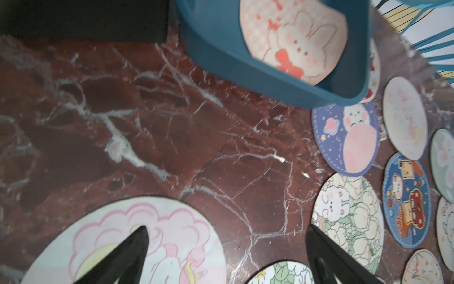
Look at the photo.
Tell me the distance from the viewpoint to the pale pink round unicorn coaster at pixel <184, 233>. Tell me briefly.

About 17.2 cm from the camera.

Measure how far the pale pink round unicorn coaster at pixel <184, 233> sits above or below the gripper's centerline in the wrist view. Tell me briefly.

Approximately 7.4 cm down.

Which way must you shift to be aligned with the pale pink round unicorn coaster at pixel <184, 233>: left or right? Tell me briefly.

Left, that's it.

